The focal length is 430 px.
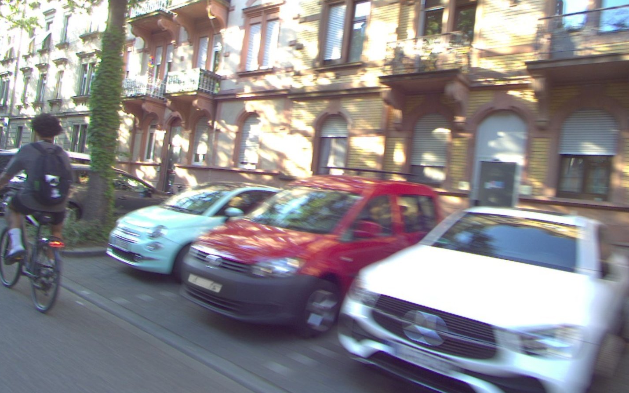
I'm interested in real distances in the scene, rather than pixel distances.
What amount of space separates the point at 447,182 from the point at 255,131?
791cm

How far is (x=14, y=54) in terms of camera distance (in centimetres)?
3381

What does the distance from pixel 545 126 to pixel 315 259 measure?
25.7ft

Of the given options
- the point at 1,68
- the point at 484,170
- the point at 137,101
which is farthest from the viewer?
the point at 1,68

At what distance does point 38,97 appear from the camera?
3073 cm

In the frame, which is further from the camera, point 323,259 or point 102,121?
point 102,121

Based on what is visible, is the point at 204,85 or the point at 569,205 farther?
the point at 204,85

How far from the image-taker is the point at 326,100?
14101 millimetres

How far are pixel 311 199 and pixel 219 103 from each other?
12067 millimetres

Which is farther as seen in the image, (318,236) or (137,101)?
(137,101)

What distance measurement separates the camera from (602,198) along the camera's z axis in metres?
9.32

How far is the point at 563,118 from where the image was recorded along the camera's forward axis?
978 centimetres

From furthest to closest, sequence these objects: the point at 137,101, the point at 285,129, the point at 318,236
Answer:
the point at 137,101 > the point at 285,129 > the point at 318,236

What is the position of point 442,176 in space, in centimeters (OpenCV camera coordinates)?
(351, -54, 1177)

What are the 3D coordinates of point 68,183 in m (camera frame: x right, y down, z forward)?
(-2.59, -0.13, 4.71)

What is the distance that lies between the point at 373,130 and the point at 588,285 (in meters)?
9.73

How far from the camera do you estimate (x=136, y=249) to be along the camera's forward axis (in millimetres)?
6187

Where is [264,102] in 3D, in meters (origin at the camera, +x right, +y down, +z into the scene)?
(-1.82, -3.30, 15.94)

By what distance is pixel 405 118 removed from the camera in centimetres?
1232

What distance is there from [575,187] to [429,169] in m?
3.63

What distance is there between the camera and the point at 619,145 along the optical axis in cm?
904

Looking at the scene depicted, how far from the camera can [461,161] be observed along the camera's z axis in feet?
36.7

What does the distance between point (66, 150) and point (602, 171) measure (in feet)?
34.0
